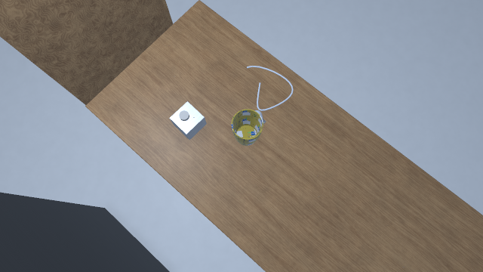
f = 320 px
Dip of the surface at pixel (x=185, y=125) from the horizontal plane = 2°
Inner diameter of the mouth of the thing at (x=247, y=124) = 7.9cm
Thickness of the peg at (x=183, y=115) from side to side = 2.7cm
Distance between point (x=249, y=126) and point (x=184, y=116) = 19.4cm
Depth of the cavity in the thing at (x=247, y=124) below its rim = 10.4cm
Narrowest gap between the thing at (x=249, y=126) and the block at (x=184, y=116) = 8.3cm
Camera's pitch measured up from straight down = 16°
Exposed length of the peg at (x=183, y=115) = 1.1cm
